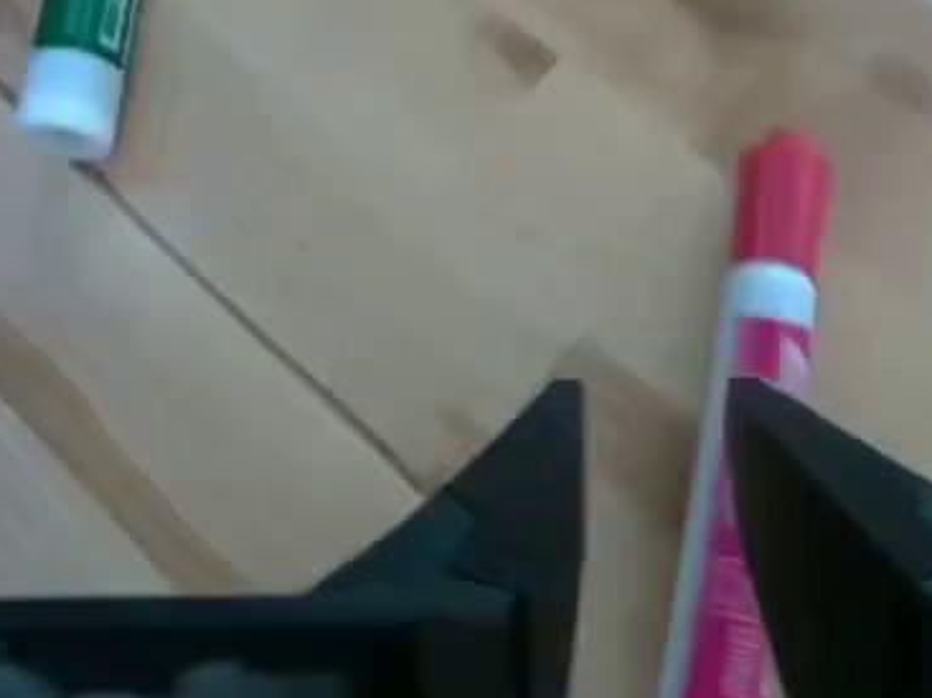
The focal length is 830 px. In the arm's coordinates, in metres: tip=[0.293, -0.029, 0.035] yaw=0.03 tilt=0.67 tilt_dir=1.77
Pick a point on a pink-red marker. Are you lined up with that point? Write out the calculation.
Pink-red marker: pixel (727, 612)
Going straight down, the gripper lands at: (683, 452)
Gap right in the image ≈ 0.006 m
Gap up in the image ≈ -0.027 m
Image right, in the arm's axes = (cos(yaw), sin(yaw)) = (cos(0.03), sin(0.03)) = (1.000, 0.030)
Image up, in the arm's axes = (-sin(yaw), cos(yaw)) = (-0.030, 1.000)
Move = gap right × image right + gap up × image up = 0.006 × (1.000, 0.030) + (-0.027) × (-0.030, 1.000) = (0.007, -0.027) m
Goal = tip + move = (0.293, -0.029) + (0.007, -0.027) = (0.300, -0.056) m
Distance to move = √(0.007² + (-0.027)²) = 0.028 m
Lined up (within 0.02 m)? 0.028 ≥ 0.02, so no
